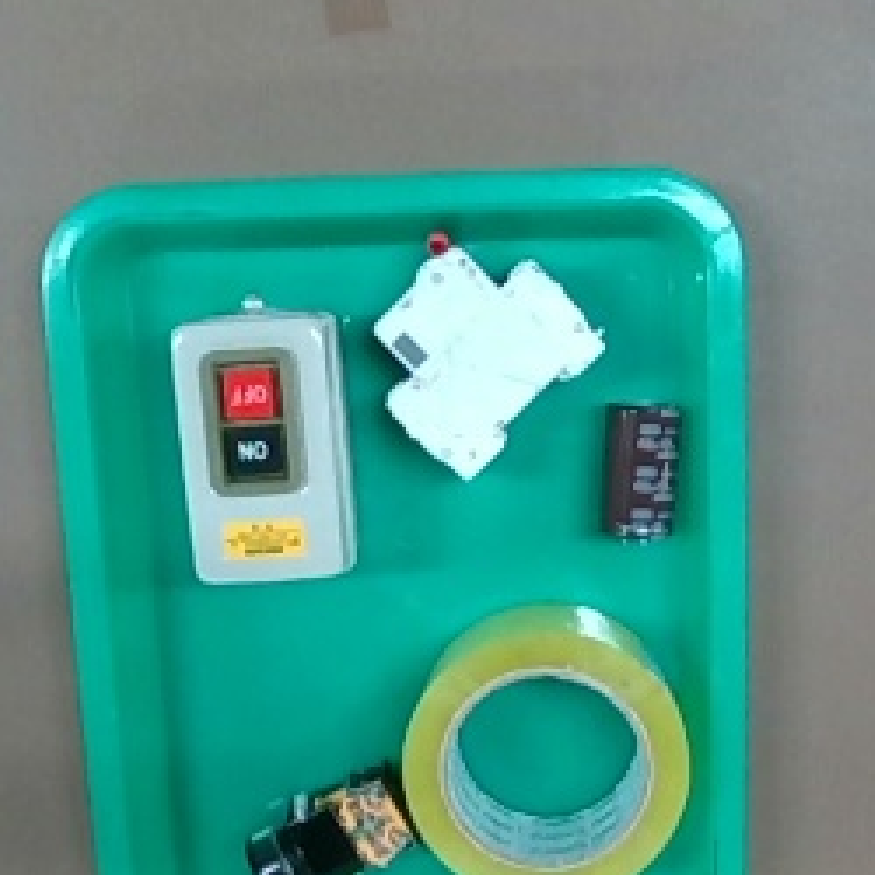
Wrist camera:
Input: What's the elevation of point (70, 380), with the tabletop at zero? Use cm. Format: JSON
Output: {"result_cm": 2.7}
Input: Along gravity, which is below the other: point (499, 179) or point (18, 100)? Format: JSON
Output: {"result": "point (18, 100)"}
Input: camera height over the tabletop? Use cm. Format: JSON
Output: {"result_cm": 54.6}
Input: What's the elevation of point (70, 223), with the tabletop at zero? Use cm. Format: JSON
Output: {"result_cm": 2.6}
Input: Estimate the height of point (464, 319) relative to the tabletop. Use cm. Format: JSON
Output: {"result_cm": 3.3}
